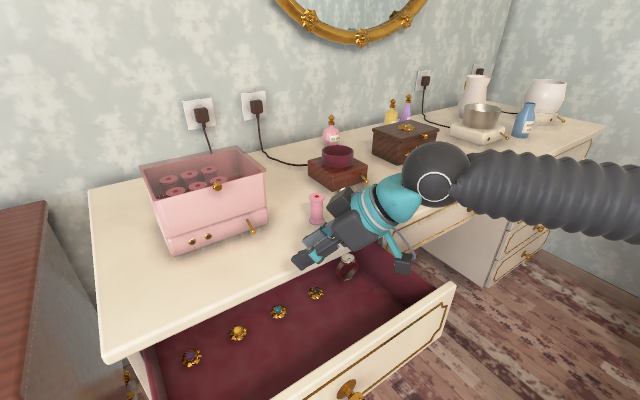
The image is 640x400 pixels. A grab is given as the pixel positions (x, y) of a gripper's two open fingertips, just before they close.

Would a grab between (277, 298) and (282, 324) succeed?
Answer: Yes

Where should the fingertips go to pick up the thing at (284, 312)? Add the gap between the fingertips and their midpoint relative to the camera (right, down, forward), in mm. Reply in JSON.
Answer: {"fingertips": [[265, 313], [291, 309]], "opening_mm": 54, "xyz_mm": [-88, 237, 660]}

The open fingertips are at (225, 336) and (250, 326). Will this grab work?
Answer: Yes

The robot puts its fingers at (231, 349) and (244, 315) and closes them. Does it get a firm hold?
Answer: No

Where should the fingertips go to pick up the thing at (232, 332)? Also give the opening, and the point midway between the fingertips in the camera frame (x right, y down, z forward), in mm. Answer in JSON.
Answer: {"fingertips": [[223, 337], [252, 327]], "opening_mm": 56, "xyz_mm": [-162, 262, 617]}

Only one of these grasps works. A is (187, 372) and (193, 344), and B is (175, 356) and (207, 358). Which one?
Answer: A

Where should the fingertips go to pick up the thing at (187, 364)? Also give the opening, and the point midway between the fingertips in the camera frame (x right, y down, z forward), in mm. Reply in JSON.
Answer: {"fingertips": [[191, 369], [192, 346]], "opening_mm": 48, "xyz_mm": [-235, 289, 571]}

